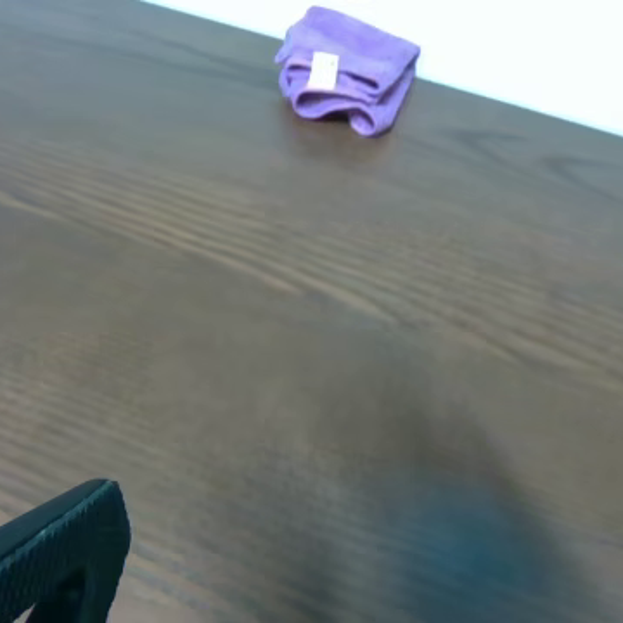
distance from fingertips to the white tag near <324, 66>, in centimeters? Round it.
44 cm.

